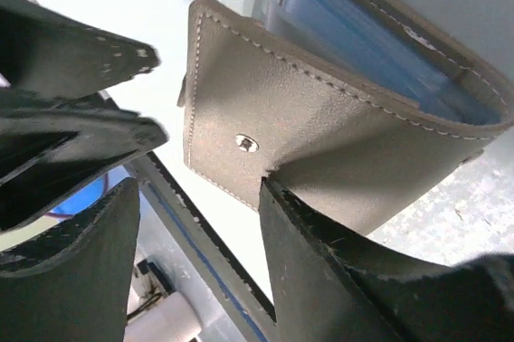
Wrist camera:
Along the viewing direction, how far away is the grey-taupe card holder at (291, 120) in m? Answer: 0.112 m.
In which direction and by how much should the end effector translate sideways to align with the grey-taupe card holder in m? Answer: Right: 0.027 m.
